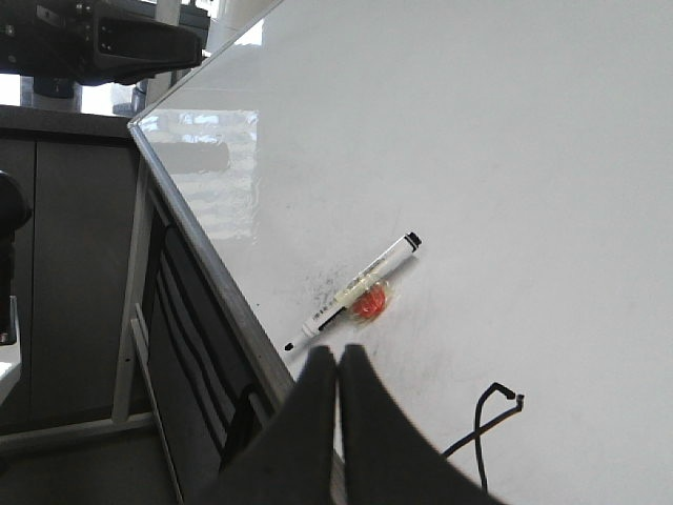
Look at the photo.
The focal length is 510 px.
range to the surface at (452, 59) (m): 0.558
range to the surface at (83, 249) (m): 1.036
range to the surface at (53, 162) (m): 0.926
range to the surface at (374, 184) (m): 0.502
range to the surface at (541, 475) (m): 0.285
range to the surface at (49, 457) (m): 1.247
